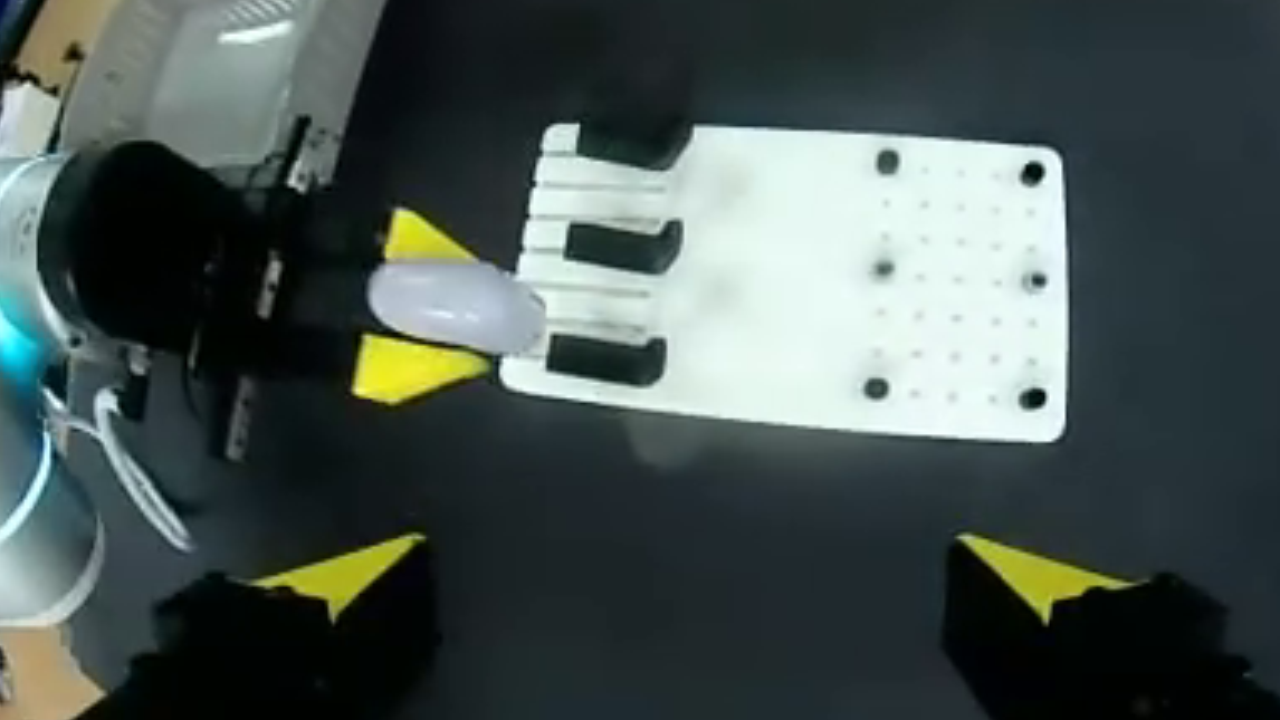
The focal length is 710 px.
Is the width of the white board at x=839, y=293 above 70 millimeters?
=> yes
